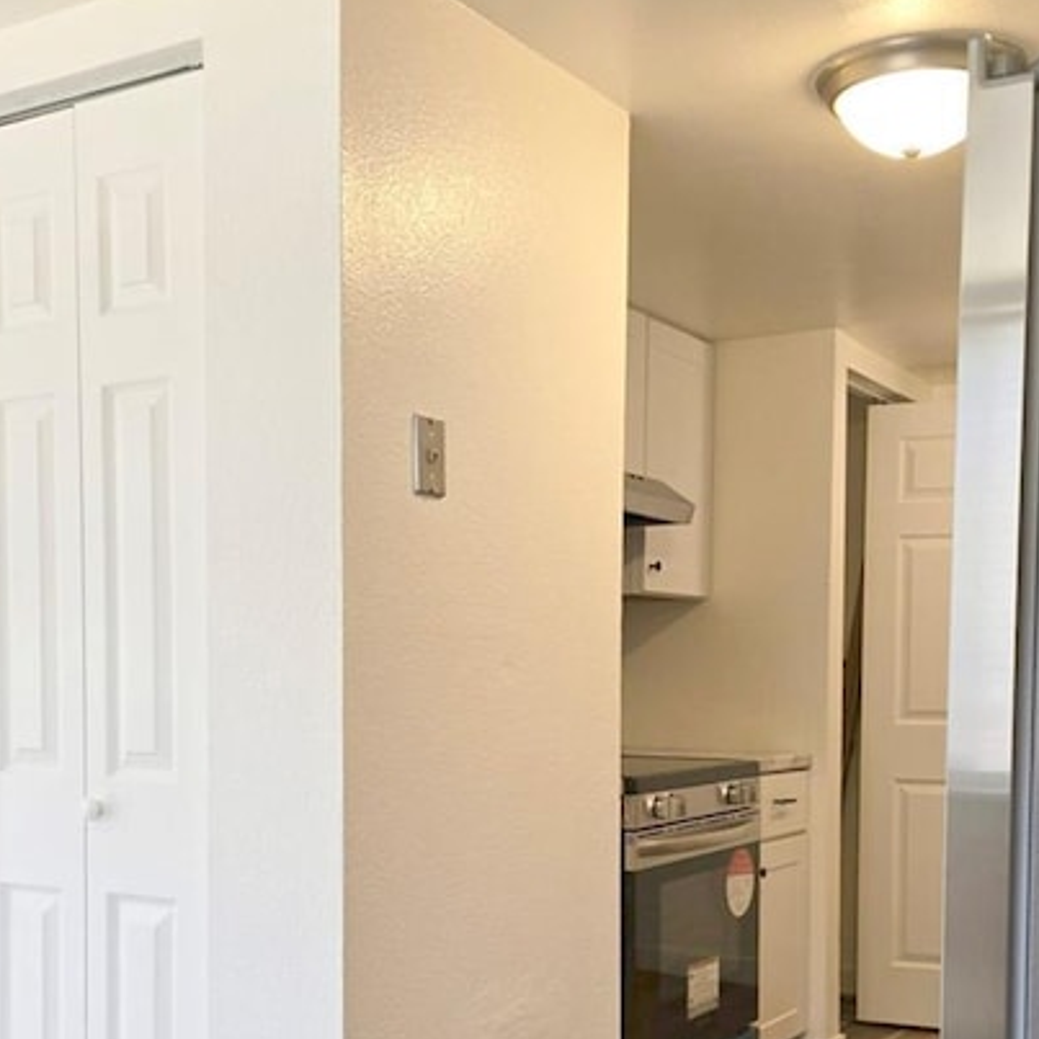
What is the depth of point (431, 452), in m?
2.205
